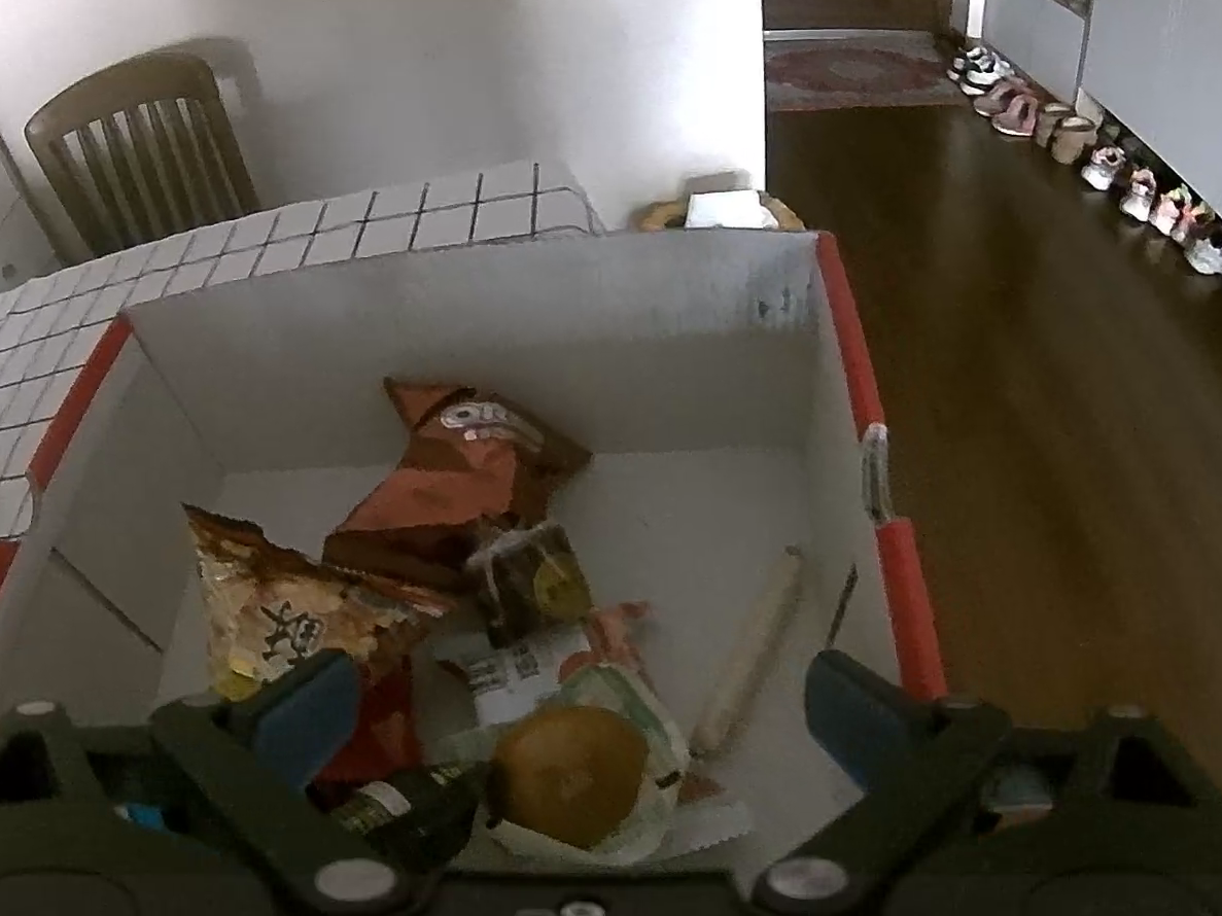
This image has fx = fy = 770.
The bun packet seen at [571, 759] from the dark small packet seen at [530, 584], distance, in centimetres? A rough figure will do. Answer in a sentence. The Euclidean distance from the bun packet seen at [571, 759] to the dark small packet seen at [530, 584] measures 6 cm.
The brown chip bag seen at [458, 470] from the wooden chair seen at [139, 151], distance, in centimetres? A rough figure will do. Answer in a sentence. The Euclidean distance from the brown chip bag seen at [458, 470] to the wooden chair seen at [139, 151] measures 118 cm.
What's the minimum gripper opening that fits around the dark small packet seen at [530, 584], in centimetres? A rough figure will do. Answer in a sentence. The dark small packet seen at [530, 584] is roughly 3 cm across.
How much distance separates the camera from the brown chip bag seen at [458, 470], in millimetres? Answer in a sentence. The depth of the brown chip bag seen at [458, 470] is 258 mm.
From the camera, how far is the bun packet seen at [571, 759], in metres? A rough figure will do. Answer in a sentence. In this image, the depth of the bun packet seen at [571, 759] is roughly 0.19 m.
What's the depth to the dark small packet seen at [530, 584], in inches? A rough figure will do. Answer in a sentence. From where the picture was taken, the dark small packet seen at [530, 584] is about 9 in away.
